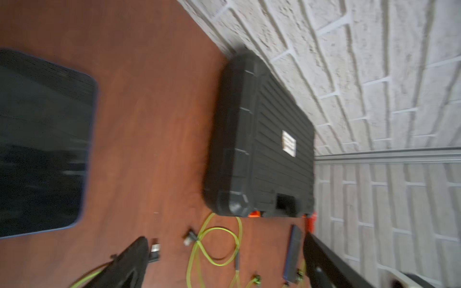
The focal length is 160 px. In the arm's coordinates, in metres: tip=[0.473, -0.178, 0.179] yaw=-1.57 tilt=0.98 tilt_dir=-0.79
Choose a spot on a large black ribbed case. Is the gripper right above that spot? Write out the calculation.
Large black ribbed case: pixel (258, 177)
Spot straight below the gripper: (134, 205)
Offset right in the picture ~ 0.159 m
Offset up in the picture ~ 0.031 m
Picture right, in the arm's axes = (cos(yaw), sin(yaw)) = (cos(-1.57), sin(-1.57)) = (0.001, -1.000)
Picture up, in the arm's axes = (-sin(yaw), cos(yaw)) = (1.000, 0.001)
Move = offset right * picture right + offset up * picture up = 0.159 * (0.001, -1.000) + 0.031 * (1.000, 0.001) = (0.031, -0.159) m
Goal = tip + move = (0.473, -0.178) + (0.031, -0.159) = (0.504, -0.337) m
Distance to move = sqrt(0.031**2 + (-0.159)**2) = 0.162 m
Lined up (within 0.02 m)? 0.162 >= 0.02, so no
